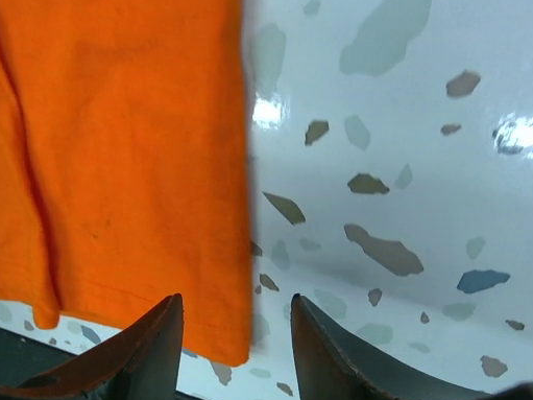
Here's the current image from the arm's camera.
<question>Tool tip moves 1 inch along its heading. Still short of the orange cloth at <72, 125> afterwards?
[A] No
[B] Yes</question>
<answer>[B] Yes</answer>
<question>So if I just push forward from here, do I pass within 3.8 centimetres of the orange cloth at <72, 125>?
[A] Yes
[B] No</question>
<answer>[B] No</answer>
